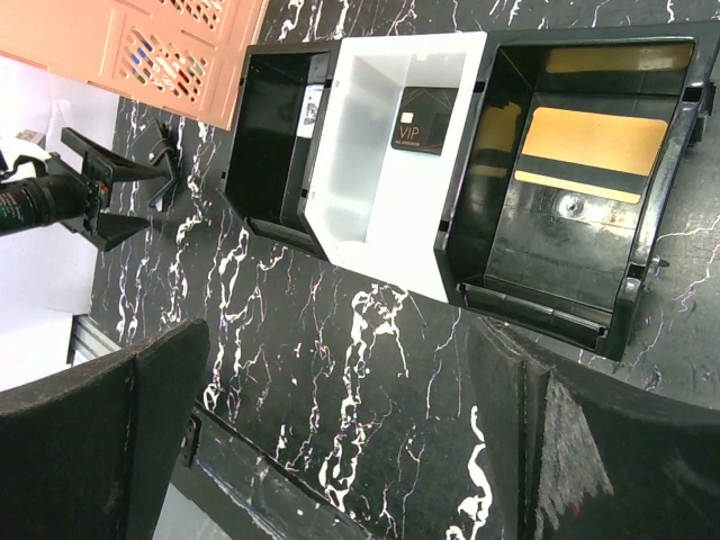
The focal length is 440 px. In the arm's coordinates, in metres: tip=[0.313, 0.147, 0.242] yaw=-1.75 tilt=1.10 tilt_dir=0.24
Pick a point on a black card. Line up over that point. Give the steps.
Black card: at (425, 107)
Going straight down, the gripper lands at: (517, 315)
Gap right in the picture ≈ -0.080 m
Gap up in the picture ≈ 0.177 m
Picture right, in the arm's axes = (cos(yaw), sin(yaw)) = (cos(-1.75), sin(-1.75)) = (-0.178, -0.984)
Picture up, in the arm's axes = (-sin(yaw), cos(yaw)) = (0.984, -0.178)
Move = gap right × picture right + gap up × picture up = -0.080 × (-0.178, -0.984) + 0.177 × (0.984, -0.178) = (0.188, 0.047) m
Goal = tip + move = (0.313, 0.147) + (0.188, 0.047) = (0.501, 0.194) m
Length of the move = √(0.188² + 0.047²) = 0.194 m
Lined up to begin with (within 0.02 m)? 0.194 ≥ 0.02, so no
